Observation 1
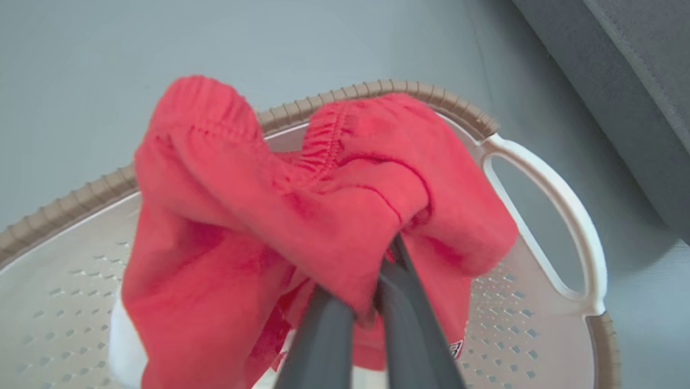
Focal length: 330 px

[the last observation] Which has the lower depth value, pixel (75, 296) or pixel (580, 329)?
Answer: Looks like pixel (580, 329).
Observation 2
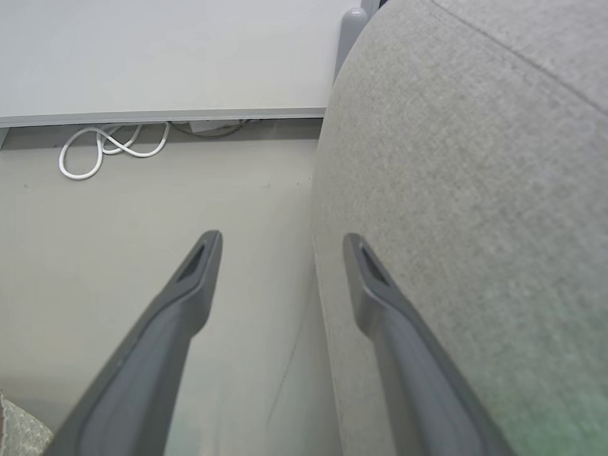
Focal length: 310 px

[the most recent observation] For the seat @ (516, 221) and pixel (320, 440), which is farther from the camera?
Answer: Pixel (320, 440) is more distant.
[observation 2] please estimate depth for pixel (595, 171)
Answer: It's about 74 millimetres away.
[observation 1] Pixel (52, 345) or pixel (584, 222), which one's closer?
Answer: Pixel (584, 222) is closer to the camera.
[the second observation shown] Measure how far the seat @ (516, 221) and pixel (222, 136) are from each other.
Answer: ~608 millimetres
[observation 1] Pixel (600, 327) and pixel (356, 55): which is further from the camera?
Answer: I'd go with pixel (356, 55).
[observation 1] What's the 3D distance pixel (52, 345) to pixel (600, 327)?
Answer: The distance is about 303 millimetres.
